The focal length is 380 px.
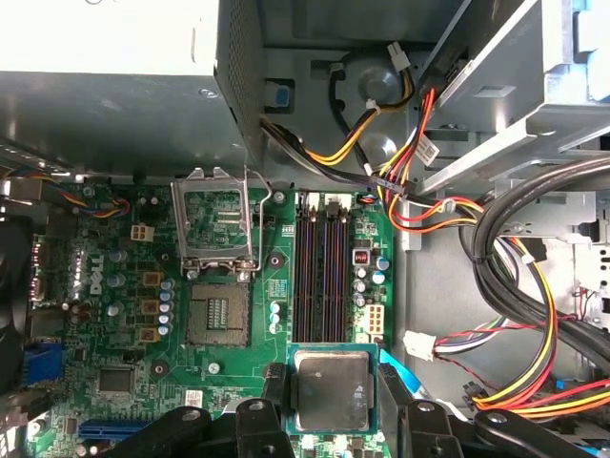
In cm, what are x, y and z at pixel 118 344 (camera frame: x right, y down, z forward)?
(-12.5, 7.4, 25.1)

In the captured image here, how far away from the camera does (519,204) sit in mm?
188

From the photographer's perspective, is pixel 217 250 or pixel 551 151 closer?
pixel 551 151

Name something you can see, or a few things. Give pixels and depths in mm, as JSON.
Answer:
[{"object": "uncovered socket", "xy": [216, 312], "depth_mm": 253}, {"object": "cpu", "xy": [330, 383], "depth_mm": 154}]

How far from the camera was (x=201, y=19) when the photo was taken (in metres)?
0.122

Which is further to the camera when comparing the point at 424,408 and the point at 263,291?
the point at 263,291

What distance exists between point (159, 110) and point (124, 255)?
0.139 metres

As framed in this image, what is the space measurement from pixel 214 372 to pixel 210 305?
0.143 ft

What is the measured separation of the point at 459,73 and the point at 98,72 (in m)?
0.171

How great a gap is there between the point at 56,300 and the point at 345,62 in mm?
263

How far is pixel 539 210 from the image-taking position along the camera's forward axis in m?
0.218

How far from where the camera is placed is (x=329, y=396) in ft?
0.505

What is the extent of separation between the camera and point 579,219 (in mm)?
219

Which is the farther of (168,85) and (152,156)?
(152,156)

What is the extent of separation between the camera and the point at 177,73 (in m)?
0.121

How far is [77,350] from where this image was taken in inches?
9.84

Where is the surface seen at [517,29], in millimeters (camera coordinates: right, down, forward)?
(86, -83, 151)

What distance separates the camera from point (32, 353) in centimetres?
23.1
